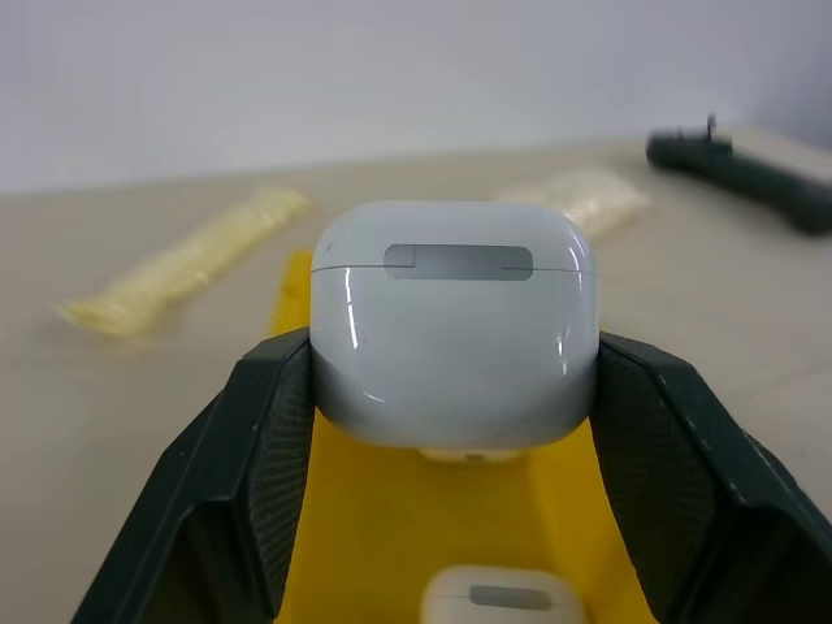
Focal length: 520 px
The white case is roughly 5.0 cm across.
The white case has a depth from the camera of 8.6 cm.
